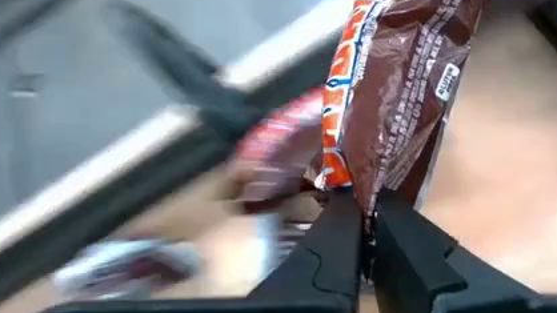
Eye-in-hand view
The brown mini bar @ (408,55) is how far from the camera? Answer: 9.9 cm.
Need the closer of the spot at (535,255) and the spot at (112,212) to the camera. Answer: The spot at (535,255).
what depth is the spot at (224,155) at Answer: 21.0 cm.
